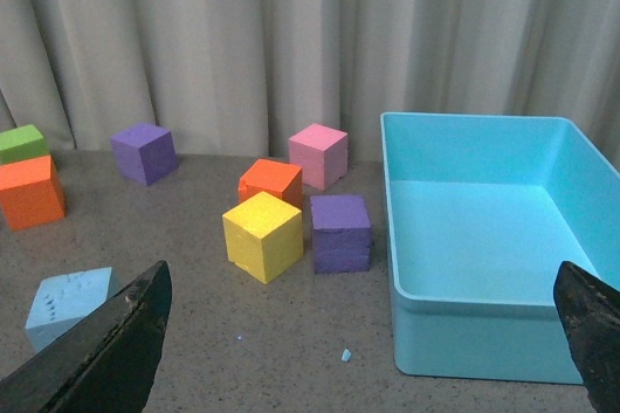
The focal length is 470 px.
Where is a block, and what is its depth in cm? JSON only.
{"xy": [263, 234], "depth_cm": 45.4}
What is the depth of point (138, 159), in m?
0.632
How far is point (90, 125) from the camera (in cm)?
72.3
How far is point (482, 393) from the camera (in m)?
0.373
